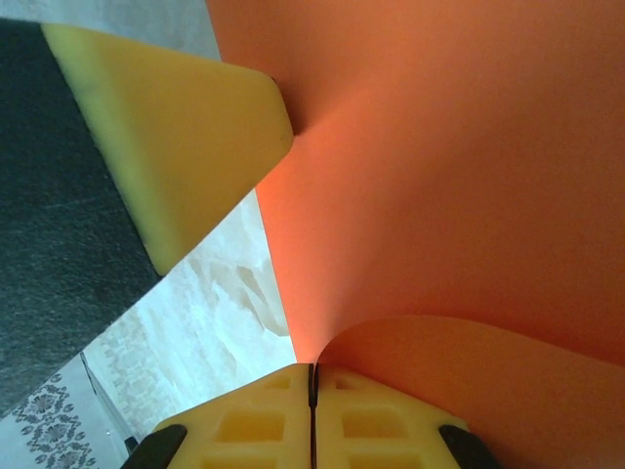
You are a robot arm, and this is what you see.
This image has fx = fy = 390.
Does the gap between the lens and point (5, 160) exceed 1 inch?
Yes.
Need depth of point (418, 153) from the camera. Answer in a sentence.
The estimated depth of point (418, 153) from the camera is 2.5 inches.
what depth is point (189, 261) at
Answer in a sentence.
From the lens, point (189, 261) is about 5.9 inches away.
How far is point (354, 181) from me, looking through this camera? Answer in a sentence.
Point (354, 181) is at a depth of 3.0 inches.
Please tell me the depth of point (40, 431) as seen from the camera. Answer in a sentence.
The camera sees point (40, 431) at a depth of 23.1 inches.
